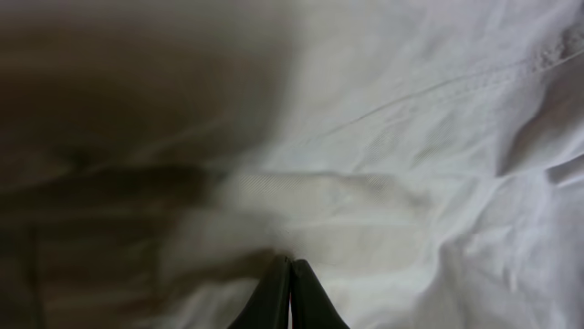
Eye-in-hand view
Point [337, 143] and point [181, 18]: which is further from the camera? My answer is point [337, 143].
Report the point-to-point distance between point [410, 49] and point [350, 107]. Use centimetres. They're about 3.6 centimetres apart.
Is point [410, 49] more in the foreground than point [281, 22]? no
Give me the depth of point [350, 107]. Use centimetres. I'd say 11.7 centimetres.
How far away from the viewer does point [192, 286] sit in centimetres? It's about 10.2 centimetres away.
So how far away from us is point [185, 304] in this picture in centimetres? Maybe 10.2 centimetres.
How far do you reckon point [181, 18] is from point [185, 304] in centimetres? 9.2 centimetres or so.
